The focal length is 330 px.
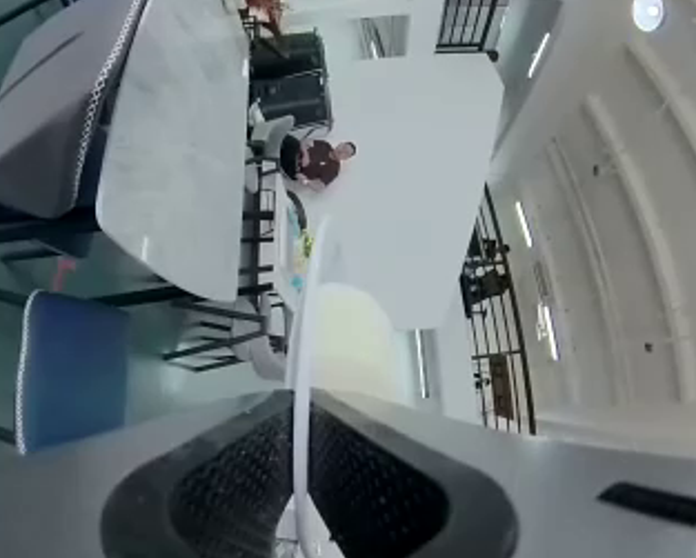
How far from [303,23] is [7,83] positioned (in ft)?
14.994

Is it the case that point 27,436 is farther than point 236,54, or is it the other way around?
point 236,54

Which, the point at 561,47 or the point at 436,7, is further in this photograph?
the point at 561,47

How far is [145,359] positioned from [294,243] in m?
1.107

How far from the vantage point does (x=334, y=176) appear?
3506mm

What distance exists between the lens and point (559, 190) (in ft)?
21.254

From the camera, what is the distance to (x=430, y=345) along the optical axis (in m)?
4.964

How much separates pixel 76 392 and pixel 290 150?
288.1 cm

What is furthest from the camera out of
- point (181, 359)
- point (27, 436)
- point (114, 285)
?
point (181, 359)

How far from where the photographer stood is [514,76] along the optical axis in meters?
5.748

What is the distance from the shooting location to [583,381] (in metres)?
6.108

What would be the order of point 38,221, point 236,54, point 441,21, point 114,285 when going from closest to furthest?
point 38,221 → point 236,54 → point 114,285 → point 441,21

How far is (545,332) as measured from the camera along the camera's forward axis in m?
6.955

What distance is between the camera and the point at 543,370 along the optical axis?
6.990m

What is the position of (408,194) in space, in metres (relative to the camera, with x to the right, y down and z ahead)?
(0.715, -0.969, 3.836)

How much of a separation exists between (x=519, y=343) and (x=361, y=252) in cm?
305.6

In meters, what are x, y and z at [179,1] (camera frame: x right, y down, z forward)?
(-0.375, -0.639, 0.546)

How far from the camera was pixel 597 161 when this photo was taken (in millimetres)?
5336

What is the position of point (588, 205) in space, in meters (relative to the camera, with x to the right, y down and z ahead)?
(4.607, -1.234, 5.759)

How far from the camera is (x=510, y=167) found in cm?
733.1

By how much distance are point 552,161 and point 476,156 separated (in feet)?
12.375

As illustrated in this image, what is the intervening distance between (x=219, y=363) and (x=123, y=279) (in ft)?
3.420

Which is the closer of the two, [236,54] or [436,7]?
[236,54]
